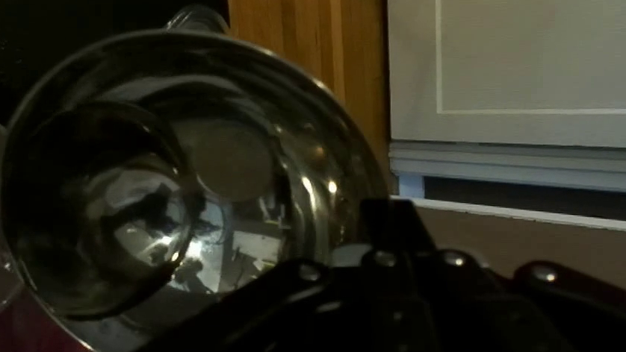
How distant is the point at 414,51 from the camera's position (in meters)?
1.973

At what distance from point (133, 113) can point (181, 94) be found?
0.018 meters

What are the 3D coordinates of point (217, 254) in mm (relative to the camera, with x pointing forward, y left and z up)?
(199, 35, -29)

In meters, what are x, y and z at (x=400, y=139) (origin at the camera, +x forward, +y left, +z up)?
(2.081, -0.324, 0.136)

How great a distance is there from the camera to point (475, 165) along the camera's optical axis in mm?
1941

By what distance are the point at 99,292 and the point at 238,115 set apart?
0.254 ft

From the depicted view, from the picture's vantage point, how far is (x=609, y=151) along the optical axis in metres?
1.723

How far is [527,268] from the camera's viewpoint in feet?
0.415

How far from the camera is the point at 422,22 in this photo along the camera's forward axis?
6.355 ft

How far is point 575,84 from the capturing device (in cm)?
169.8

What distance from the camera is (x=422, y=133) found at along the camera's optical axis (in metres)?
2.019

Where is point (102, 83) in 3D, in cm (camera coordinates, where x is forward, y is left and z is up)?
(17.5, 6.9, 3.0)

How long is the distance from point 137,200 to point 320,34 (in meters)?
1.714

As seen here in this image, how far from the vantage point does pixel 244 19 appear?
1.569 m

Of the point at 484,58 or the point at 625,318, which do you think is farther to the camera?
the point at 484,58

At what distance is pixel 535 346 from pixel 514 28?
6.012ft

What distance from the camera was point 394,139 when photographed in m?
2.096

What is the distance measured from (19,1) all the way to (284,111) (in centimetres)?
30.9

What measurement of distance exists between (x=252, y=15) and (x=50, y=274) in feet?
4.921

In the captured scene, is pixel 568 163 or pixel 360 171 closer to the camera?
pixel 360 171

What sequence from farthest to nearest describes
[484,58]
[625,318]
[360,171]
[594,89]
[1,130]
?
1. [484,58]
2. [594,89]
3. [1,130]
4. [360,171]
5. [625,318]

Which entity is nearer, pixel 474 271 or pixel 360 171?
pixel 474 271

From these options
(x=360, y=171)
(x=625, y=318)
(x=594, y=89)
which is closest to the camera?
(x=625, y=318)
